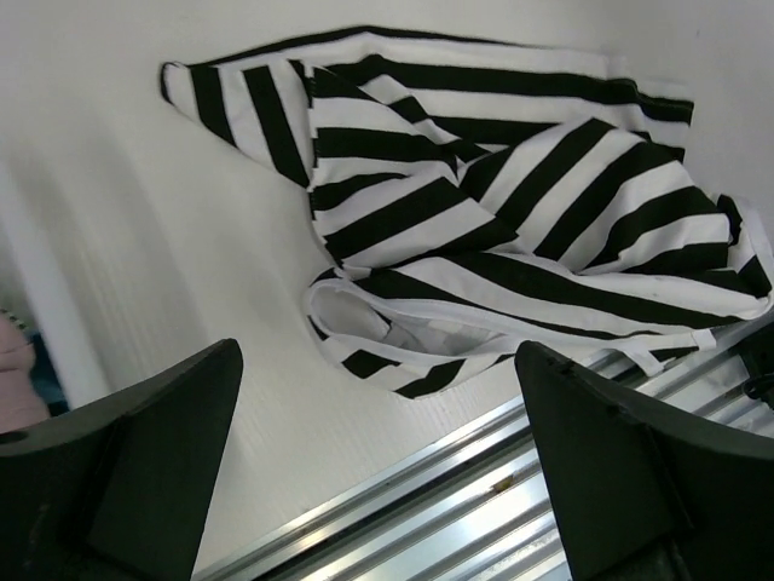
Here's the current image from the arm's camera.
Is my end effector aligned on the fabric seen at (503, 196) inside 40 millimeters?
A: No
B: Yes
A
By how much should the gripper move forward to bring its tips level with the fabric seen at (503, 196)?
A: 252 millimeters
B: 547 millimeters
C: 171 millimeters
D: 371 millimeters
C
